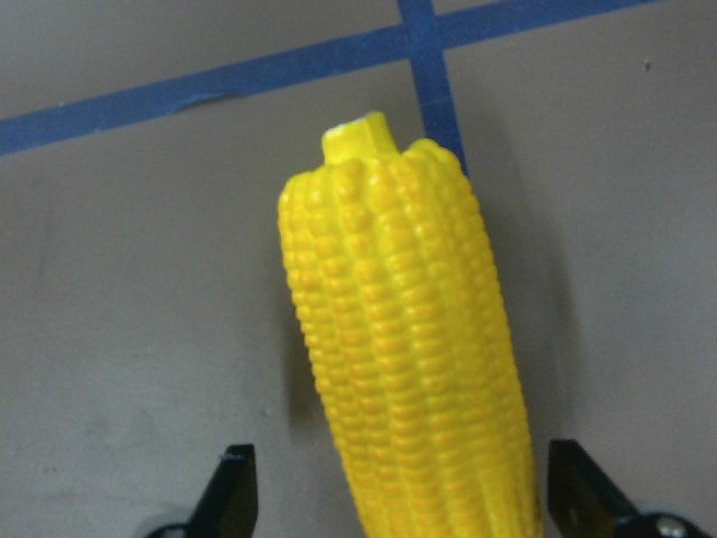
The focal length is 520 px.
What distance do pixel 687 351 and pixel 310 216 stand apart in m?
0.128

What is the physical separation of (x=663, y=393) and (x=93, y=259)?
7.15 inches

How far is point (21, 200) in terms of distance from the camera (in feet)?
0.508

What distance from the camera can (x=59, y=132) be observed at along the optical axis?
0.152 metres

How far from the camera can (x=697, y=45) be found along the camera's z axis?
15.0 centimetres

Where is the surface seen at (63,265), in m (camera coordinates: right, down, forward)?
(-0.090, -0.002, 0.157)

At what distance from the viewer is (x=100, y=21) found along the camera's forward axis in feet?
0.484

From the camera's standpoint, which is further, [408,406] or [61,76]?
[61,76]

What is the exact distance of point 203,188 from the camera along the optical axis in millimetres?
155

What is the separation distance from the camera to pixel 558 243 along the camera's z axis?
0.157m

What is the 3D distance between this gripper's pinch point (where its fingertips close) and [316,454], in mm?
27

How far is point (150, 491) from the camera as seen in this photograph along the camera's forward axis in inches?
6.56

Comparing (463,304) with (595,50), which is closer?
(463,304)

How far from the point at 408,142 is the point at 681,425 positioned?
0.409 ft

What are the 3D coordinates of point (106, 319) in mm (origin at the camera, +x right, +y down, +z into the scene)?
(-78, 15, 159)

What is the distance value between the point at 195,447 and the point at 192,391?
0.061 ft

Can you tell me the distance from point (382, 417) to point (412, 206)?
50 mm

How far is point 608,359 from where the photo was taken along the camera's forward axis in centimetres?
16.2

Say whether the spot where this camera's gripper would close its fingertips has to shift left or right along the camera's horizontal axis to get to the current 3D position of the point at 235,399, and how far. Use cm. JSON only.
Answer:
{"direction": "left", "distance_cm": 5.1}

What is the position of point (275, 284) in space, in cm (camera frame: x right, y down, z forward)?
(-2.6, 0.4, 15.8)

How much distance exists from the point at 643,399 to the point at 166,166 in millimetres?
164

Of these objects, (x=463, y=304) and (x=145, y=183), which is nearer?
(x=463, y=304)

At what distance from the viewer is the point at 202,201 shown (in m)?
0.155

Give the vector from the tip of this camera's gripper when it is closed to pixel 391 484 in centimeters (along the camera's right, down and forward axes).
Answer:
(-0.5, -0.6, -3.4)
